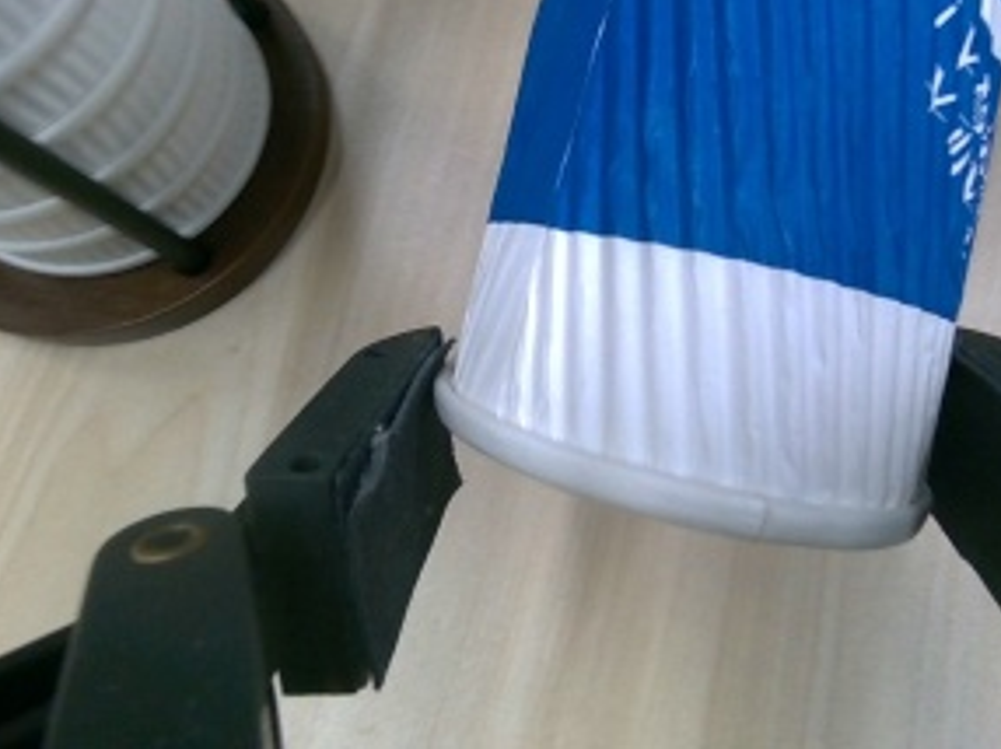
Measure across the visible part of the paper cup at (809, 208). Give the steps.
Physical size: about 4.6 cm
Edge pixels: (510, 153), (971, 239)
Apparent size = sqrt((971 - 510)^2 + (239 - 153)^2) = 469 px
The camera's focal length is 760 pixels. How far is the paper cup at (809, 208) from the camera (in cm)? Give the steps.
Distance = focal length * physical size / apparent size = 760 * 4.6 / 469 = 7.5 cm
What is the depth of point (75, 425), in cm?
17.5
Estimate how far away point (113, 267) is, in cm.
16.9
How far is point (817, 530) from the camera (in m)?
0.072
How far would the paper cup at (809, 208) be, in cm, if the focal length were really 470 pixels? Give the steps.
Distance = focal length * physical size / apparent size = 470 * 4.6 / 469 = 4.6 cm
